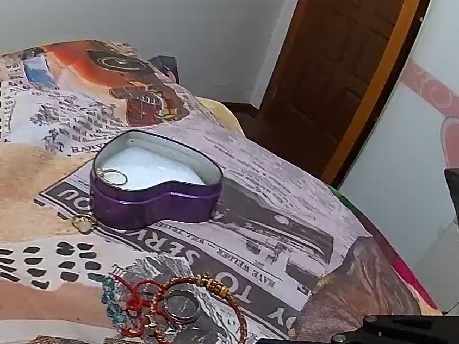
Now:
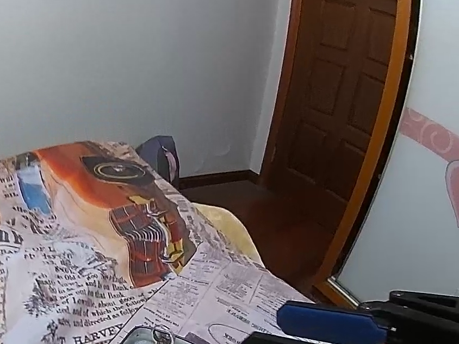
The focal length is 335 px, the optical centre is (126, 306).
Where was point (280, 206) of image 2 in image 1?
[276, 141]
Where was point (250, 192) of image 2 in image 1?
[247, 122]
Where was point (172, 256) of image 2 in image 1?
[166, 116]
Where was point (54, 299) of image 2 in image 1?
[57, 119]
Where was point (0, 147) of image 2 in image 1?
[3, 53]
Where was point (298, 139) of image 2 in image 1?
[301, 81]
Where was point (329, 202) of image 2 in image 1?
[325, 144]
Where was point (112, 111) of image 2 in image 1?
[118, 29]
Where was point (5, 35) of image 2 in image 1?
out of view
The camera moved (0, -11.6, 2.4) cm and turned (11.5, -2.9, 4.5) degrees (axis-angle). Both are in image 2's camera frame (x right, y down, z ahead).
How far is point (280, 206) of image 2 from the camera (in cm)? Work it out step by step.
Match in image 1: (276, 141)
Lens distortion: too large to triangulate
Estimated depth ≈ 186.7 cm
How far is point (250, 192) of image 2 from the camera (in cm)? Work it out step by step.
Match in image 1: (247, 122)
Lens distortion: too large to triangulate
Estimated depth ≈ 196.5 cm
